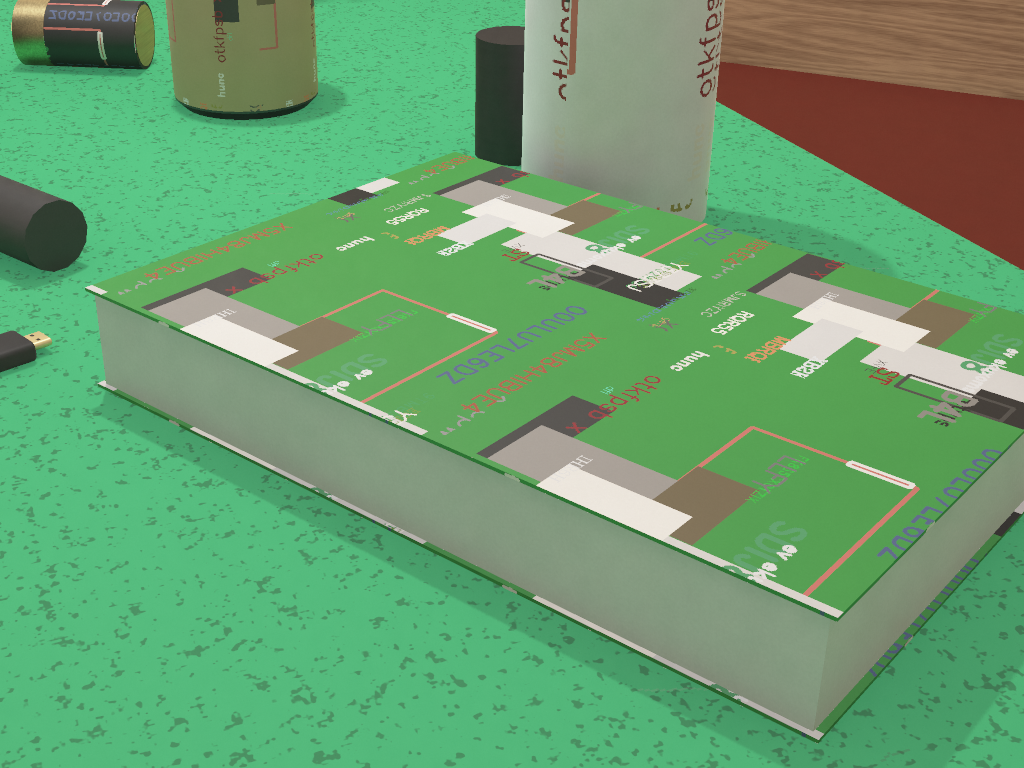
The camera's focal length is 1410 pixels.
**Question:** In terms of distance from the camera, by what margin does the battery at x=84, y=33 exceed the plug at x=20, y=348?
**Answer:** 26.6 cm

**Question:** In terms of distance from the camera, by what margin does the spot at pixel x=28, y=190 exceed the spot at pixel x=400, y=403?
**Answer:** 14.0 cm

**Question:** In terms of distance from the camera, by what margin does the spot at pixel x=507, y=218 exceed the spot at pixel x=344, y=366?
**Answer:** 9.3 cm

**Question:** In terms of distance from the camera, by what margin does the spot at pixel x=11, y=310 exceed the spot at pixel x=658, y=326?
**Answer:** 7.4 cm

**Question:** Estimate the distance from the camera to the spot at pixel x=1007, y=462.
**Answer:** 33.9 cm

